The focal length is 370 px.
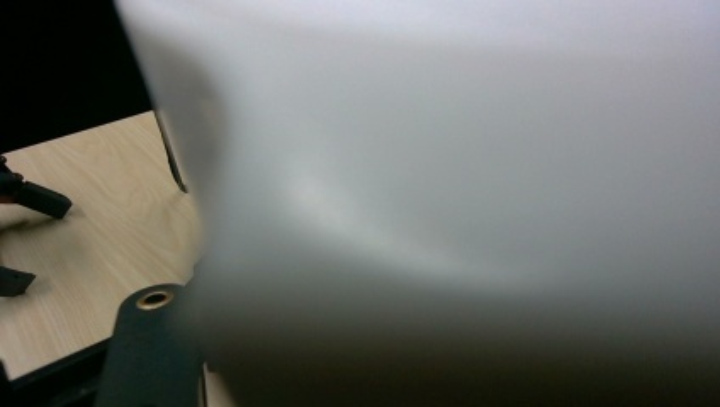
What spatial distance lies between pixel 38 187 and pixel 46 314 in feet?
0.406

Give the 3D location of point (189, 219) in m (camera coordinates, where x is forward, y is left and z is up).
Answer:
(0.344, 0.159, -0.015)

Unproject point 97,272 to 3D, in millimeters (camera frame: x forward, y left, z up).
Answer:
(292, 209, -55)

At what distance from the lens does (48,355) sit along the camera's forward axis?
237 millimetres

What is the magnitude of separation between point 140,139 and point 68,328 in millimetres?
273

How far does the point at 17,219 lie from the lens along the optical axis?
336 mm

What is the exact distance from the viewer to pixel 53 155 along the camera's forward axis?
0.423m

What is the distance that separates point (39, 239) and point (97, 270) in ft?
0.243

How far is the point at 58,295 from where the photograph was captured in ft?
0.895

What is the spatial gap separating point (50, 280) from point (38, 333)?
0.050 meters

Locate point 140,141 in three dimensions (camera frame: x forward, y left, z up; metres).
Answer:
(0.455, 0.272, 0.077)

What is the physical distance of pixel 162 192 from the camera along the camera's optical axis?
374mm

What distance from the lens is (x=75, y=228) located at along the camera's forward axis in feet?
1.082

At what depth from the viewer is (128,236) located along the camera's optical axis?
32.5 centimetres

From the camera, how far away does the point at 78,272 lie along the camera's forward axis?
0.956 feet

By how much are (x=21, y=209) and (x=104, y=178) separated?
0.073 meters

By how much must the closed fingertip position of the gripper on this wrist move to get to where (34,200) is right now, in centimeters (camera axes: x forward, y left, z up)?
(20.6, 29.1, 0.9)

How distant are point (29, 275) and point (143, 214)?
0.326 feet

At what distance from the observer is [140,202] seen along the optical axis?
36.1 cm
